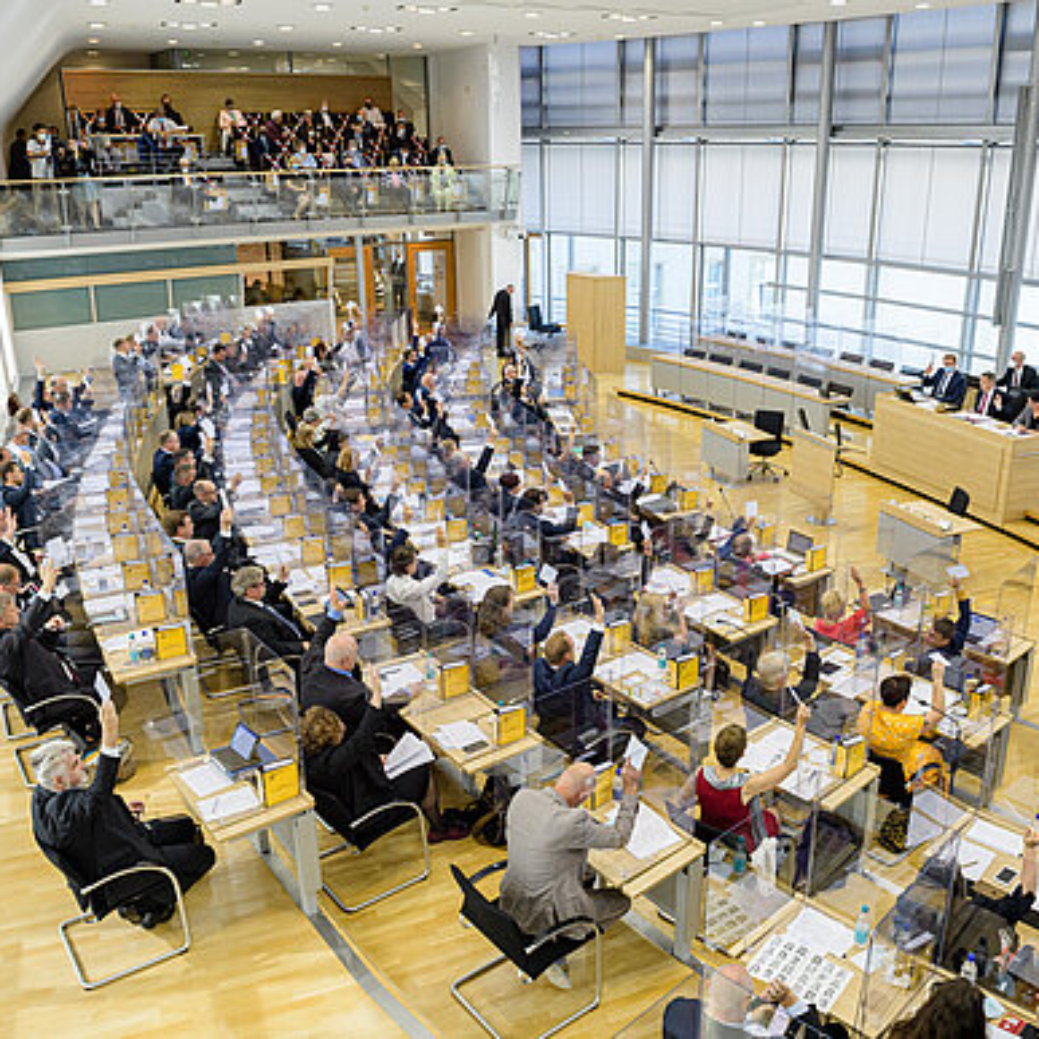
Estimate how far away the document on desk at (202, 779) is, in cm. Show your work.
Edge pixels: (188, 788), (223, 768)
True size ≈ 24.7 cm
Size in the image = √((223 - 188)² + (788 - 768)²) = 40 px
Focal length ≈ 1070 px
Distance from the camera = focal length · true size / size in the image = 1070 · 24.7 / 40 = 660.7 cm
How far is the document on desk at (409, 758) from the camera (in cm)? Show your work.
Edge pixels: (383, 769), (431, 748)
True size ≈ 33.3 cm
Size in the image = √((431 - 383)² + (769 - 748)²) = 52 px
Distance from the camera = focal length · true size / size in the image = 1070 · 33.3 / 52 = 685.2 cm
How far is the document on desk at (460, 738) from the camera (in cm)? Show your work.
Edge pixels: (436, 742), (485, 732)
True size ≈ 33.0 cm
Size in the image = √((485 - 436)² + (742 - 732)²) = 50 px
Distance from the camera = focal length · true size / size in the image = 1070 · 33.0 / 50 = 706.2 cm
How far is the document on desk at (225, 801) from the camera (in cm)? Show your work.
Edge pixels: (198, 812), (257, 795)
True size ≈ 35.4 cm
Size in the image = √((257 - 198)² + (812 - 795)²) = 61 px
Distance from the camera = focal length · true size / size in the image = 1070 · 35.4 / 61 = 621.0 cm
